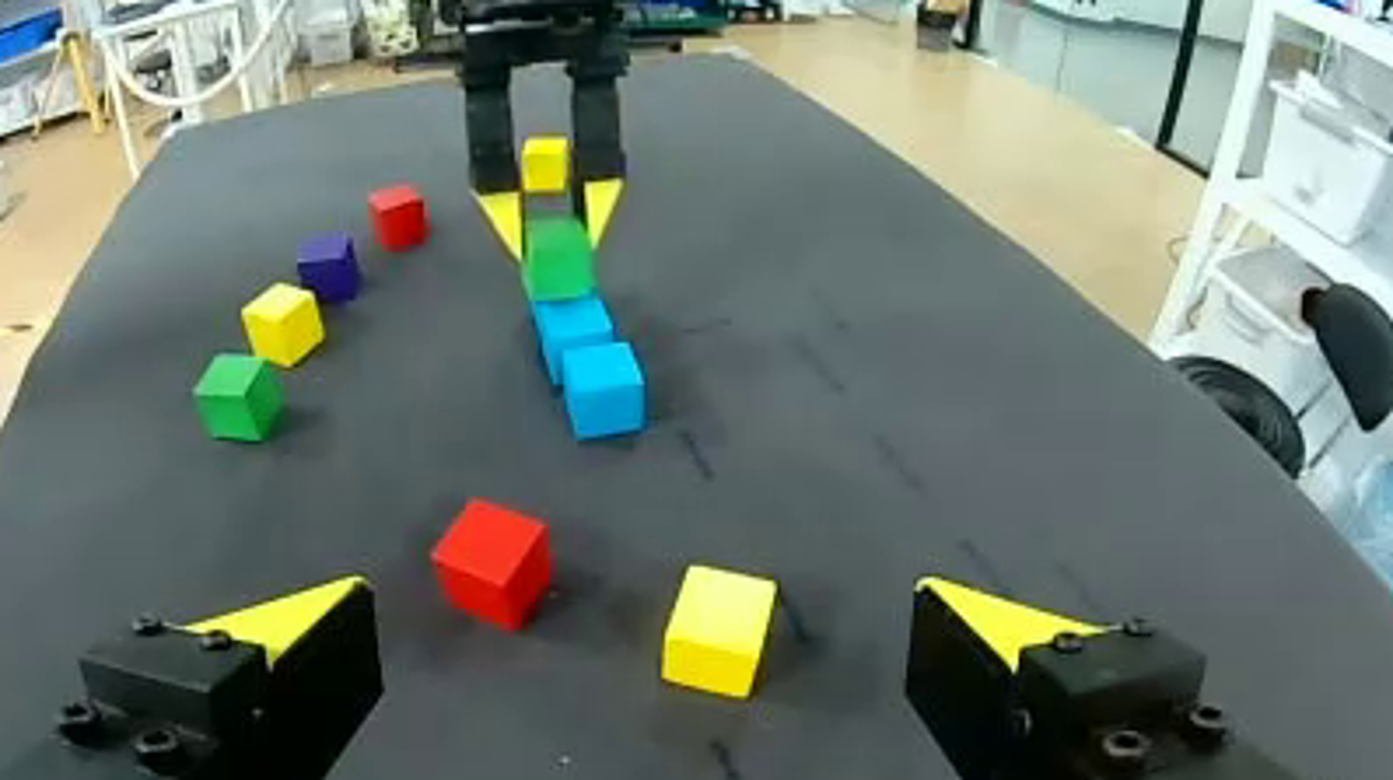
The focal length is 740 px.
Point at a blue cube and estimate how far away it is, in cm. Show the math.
Position in the image: (603, 390)
Edge pixels: (597, 346), (610, 436)
Span in the image = √((610 − 597)² + (436 − 346)²) = 91 px
True span ≈ 4.0 cm
Distance from the camera = focal length × true span ÷ span in the image = 740 × 4.0 ÷ 91 = 32.5 cm
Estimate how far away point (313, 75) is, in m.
3.374
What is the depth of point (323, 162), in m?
0.578
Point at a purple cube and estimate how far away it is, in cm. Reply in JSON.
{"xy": [323, 260], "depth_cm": 39.2}
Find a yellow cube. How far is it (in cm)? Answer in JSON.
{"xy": [722, 617], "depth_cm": 21.8}
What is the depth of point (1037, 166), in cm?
261.5
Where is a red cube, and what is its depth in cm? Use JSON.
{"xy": [495, 564], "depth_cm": 23.3}
